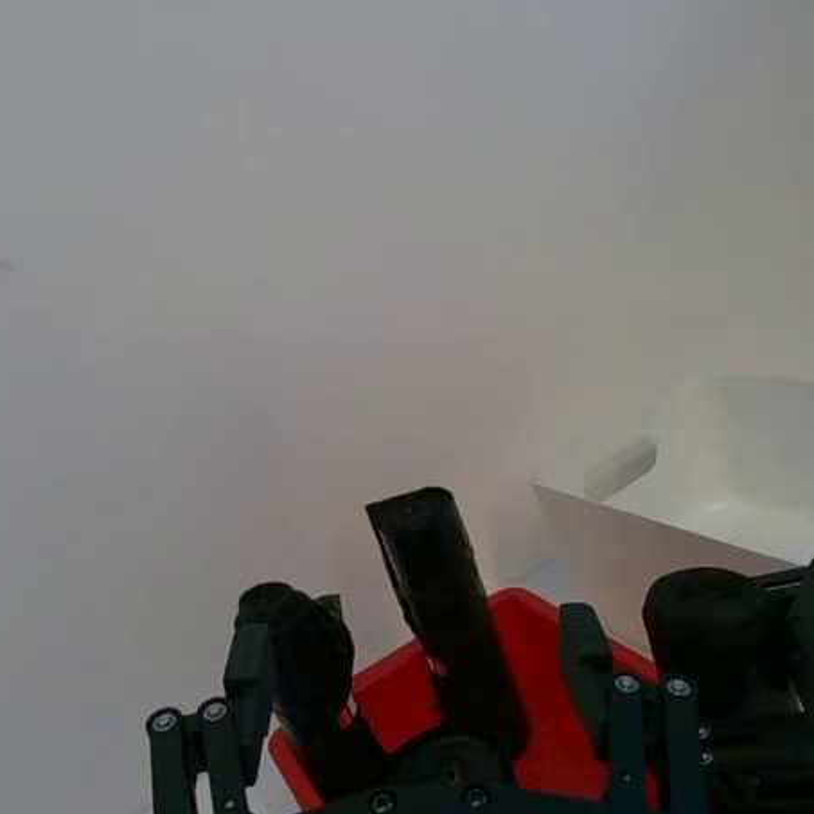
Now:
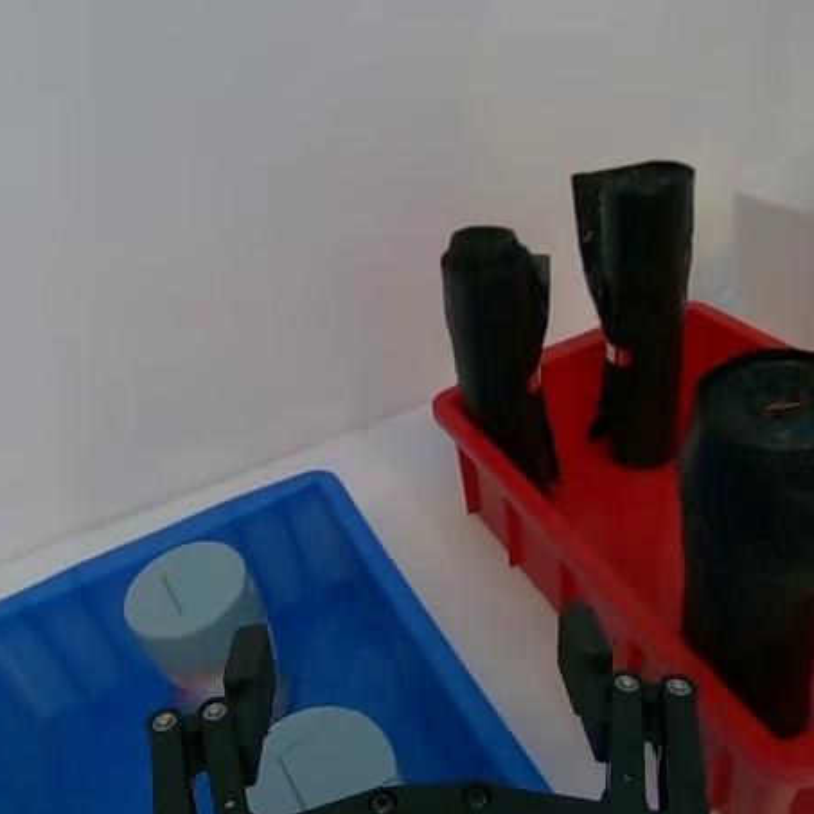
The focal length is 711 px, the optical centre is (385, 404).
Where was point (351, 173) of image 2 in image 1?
[182, 526]
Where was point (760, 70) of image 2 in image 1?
[545, 363]
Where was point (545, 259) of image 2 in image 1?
[334, 598]
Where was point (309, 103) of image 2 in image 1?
[133, 478]
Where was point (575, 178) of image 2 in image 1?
[368, 508]
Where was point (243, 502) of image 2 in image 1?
out of view
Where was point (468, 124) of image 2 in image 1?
[285, 463]
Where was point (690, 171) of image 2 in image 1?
[451, 497]
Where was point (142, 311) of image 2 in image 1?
out of view
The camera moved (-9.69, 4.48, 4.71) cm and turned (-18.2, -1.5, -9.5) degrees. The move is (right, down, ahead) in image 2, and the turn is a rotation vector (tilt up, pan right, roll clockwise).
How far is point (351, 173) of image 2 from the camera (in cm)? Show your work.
In image 1: (182, 526)
Lens distortion: small
With the camera's turn undone = (182, 526) rotated by (18.2, 1.5, 9.5) degrees = (203, 265)
Shift in x = 203 - 351 = -148 px
Pixels from centre = 203 - 385 = -182 px
Depth = (focal length × move right - pixels from centre × move ahead) / shift = (711 × (-9.69) - (-182) × 4.71) / (-148) = (-6889.59 - (-857.22)) / (-148) = -6032.37 / (-148) = 40.8 cm
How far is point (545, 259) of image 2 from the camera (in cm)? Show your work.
In image 1: (334, 598)
Lens distortion: small
With the camera's turn undone = (334, 598) rotated by (18.2, 1.5, 9.5) degrees = (342, 359)
Shift in x = 342 - 545 = -203 px
Pixels from centre = 342 - 385 = -43 px
Depth = (focal length × move right - pixels from centre × move ahead) / shift = (711 × (-9.69) - (-43) × 4.71) / (-203) = (-6889.59 - (-202.53)) / (-203) = -6687.06 / (-203) = 32.9 cm
